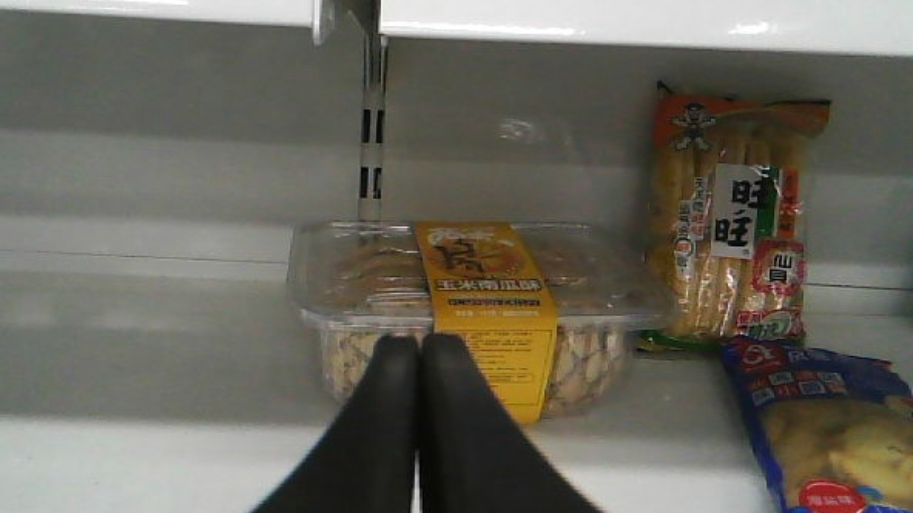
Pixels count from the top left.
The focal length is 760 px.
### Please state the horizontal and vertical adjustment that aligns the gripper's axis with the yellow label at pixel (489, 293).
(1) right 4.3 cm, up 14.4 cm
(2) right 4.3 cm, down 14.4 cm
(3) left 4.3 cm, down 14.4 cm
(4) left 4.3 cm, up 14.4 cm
2

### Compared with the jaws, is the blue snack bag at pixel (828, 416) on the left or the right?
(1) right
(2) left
1

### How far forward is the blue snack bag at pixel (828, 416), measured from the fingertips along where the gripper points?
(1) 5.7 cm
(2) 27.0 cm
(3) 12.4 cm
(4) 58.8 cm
2

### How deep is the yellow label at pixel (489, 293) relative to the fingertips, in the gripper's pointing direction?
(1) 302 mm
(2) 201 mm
1

